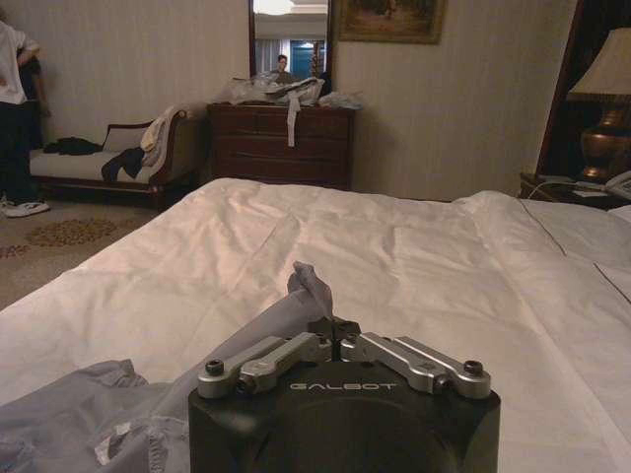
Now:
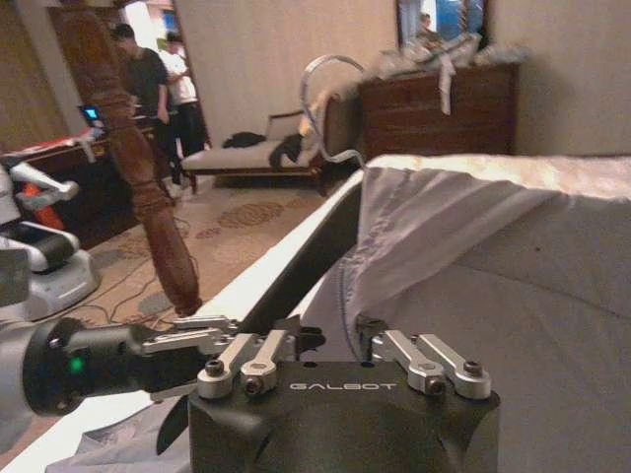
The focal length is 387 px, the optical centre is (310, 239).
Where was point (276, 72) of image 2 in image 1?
[119, 78]
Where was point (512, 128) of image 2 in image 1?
[348, 167]
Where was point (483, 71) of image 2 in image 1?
[325, 112]
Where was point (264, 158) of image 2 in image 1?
[98, 169]
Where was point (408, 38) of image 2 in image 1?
[263, 73]
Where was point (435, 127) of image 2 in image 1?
[281, 158]
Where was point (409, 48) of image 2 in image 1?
[261, 80]
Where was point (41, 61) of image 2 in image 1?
out of view
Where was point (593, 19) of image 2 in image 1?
[409, 87]
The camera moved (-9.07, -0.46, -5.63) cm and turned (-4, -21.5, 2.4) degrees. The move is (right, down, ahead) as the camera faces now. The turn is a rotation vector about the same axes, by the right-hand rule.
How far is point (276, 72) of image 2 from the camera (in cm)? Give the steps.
In image 1: (119, 78)
Lens distortion: small
Without the rotation = (119, 78) rotated by (4, 21.5, -2.4) degrees = (268, 69)
Shift in x = 268 - 276 = -8 px, too small to triangulate
Estimated depth ≈ 397.8 cm
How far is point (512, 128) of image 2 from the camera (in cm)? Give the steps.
In image 1: (348, 167)
Lens distortion: small
Without the rotation = (348, 167) rotated by (4, 21.5, -2.4) degrees = (506, 123)
Shift in x = 506 - 512 = -6 px, too small to triangulate
Estimated depth ≈ 277.8 cm
